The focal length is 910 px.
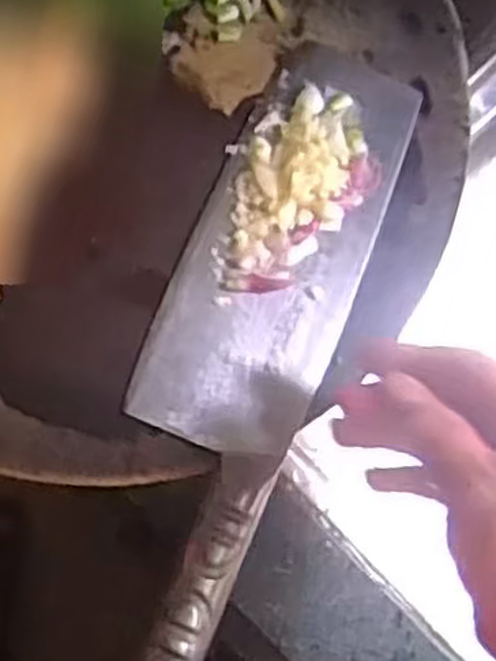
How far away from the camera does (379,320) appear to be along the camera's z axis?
45.6cm

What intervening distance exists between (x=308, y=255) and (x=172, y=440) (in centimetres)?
11.1

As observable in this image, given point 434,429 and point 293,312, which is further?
point 293,312

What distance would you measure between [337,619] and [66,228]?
0.783 ft

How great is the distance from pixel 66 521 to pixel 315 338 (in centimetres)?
76.7

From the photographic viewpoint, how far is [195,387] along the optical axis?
42.5cm

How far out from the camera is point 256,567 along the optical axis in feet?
1.504

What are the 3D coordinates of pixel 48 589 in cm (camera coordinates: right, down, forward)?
(-24.9, 32.3, 110.5)

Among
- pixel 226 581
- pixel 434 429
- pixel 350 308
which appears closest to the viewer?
pixel 434 429

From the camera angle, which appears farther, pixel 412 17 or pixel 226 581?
pixel 412 17

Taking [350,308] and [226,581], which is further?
[350,308]

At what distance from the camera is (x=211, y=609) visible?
401 mm

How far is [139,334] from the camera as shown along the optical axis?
1.404 feet

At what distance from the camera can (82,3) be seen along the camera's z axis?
0.450 m

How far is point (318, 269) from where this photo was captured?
0.446 meters

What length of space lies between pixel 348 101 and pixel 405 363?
0.486 ft

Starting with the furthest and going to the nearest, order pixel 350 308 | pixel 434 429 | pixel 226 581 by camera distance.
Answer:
pixel 350 308, pixel 226 581, pixel 434 429

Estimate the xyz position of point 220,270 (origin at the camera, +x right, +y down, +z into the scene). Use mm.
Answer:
(-13, -28, 437)

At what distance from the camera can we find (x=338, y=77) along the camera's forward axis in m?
0.466

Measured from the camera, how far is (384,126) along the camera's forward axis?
46.6 cm

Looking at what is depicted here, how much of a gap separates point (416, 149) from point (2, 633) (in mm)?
879

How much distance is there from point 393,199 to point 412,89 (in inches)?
2.27

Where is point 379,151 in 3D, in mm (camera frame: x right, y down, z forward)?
(64, -87, 461)
